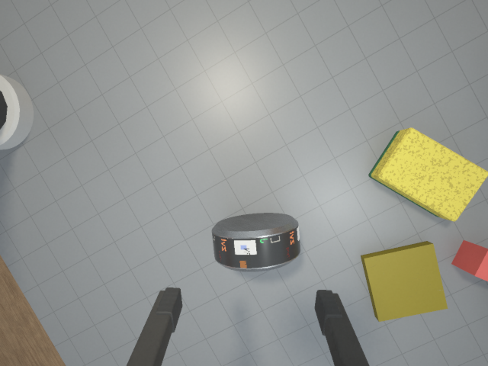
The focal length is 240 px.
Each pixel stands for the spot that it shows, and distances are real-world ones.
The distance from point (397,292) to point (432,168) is 0.139 meters.
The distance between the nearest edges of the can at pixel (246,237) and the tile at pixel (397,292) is 0.082 meters.
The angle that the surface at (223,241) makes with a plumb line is 50 degrees.
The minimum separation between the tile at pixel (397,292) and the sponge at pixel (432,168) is 0.029 meters.
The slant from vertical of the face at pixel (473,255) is 0 degrees.
